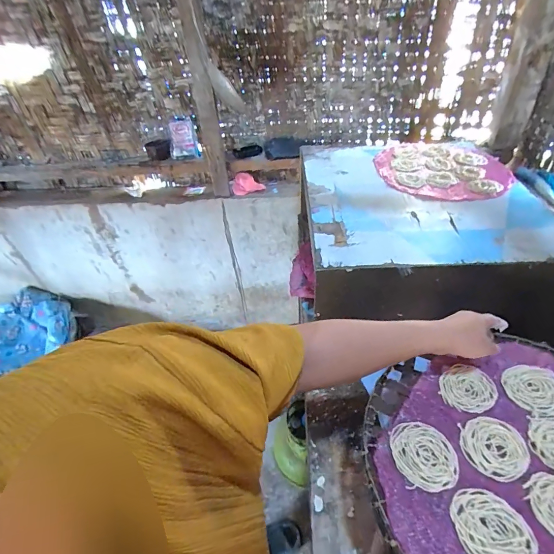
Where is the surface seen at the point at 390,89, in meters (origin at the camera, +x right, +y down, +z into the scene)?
(0.393, -0.652, 1.187)

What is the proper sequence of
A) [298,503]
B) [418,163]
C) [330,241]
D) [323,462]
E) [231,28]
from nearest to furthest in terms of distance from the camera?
[323,462]
[330,241]
[418,163]
[231,28]
[298,503]

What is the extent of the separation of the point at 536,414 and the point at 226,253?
3.946ft

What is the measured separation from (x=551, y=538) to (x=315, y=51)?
1290 mm

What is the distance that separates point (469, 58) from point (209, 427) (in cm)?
135.9

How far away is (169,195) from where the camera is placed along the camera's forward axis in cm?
135.3

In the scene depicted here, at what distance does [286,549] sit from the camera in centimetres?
108.1

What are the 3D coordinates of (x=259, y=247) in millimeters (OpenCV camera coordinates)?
(-74, -125, 1441)

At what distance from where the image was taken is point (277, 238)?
4.638ft

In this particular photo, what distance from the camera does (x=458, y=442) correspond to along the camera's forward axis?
41.8 centimetres

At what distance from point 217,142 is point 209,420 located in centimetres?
112.6

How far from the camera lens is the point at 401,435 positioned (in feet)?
1.395

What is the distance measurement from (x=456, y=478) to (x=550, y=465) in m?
0.114

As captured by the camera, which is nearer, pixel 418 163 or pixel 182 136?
pixel 418 163

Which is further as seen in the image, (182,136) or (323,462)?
(182,136)

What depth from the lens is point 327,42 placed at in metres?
1.117

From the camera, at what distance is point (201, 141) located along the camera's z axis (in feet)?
4.126

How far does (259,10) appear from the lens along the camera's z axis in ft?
3.408

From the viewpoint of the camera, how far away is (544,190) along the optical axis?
108.0 centimetres

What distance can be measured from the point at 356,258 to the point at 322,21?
88.3 centimetres

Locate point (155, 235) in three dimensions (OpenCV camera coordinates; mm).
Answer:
(-501, -171, 1411)

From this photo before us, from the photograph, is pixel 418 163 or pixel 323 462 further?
pixel 418 163

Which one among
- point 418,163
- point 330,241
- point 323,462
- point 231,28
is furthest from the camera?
point 231,28
